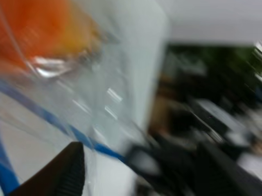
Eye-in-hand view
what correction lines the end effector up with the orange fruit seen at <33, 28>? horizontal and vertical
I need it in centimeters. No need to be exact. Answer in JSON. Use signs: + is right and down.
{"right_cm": -9, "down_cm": -5}
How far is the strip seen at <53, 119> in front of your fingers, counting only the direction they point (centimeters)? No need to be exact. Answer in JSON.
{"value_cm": 14}
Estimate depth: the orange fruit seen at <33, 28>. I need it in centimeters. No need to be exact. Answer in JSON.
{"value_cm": 23}
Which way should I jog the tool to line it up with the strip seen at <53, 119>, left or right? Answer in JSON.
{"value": "left"}
